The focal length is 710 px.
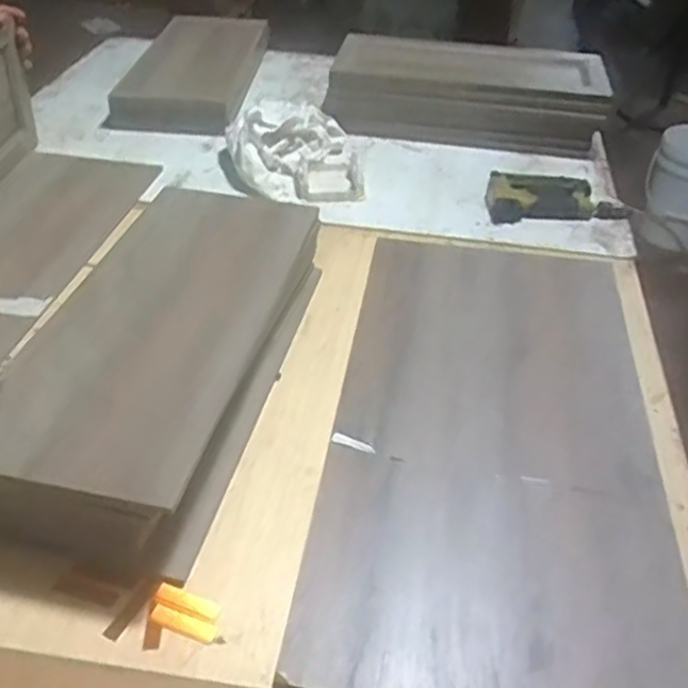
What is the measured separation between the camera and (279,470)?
2.529 feet

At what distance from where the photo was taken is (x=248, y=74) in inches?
68.40

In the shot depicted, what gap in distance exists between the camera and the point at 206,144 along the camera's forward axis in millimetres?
1471

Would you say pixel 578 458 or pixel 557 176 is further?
pixel 557 176

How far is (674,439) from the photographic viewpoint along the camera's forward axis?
844 millimetres

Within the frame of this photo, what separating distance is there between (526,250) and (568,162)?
14.23 inches

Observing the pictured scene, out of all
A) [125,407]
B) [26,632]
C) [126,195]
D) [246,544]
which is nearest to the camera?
[26,632]

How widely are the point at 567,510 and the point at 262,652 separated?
0.35 metres

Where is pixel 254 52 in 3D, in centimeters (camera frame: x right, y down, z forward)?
(-22.7, -73.4, 177.9)

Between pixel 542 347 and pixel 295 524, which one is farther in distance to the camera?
pixel 542 347

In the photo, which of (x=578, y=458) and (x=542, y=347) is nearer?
(x=578, y=458)

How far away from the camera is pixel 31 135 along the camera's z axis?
1.36 m

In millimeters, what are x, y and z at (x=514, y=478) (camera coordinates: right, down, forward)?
(189, 149, 781)

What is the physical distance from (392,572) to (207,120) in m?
1.08

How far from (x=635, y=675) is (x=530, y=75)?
1.13 meters

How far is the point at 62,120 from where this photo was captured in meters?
1.50

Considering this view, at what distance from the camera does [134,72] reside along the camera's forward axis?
4.674 ft

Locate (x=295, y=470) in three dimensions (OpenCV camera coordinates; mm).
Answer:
(-53, 138, 770)

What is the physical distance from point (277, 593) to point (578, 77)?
3.999ft

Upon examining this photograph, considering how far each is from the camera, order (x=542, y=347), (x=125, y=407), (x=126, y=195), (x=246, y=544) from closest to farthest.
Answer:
(x=246, y=544) → (x=125, y=407) → (x=542, y=347) → (x=126, y=195)

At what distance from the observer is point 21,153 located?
4.401 feet

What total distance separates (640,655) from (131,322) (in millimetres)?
638

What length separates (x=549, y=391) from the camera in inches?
35.09
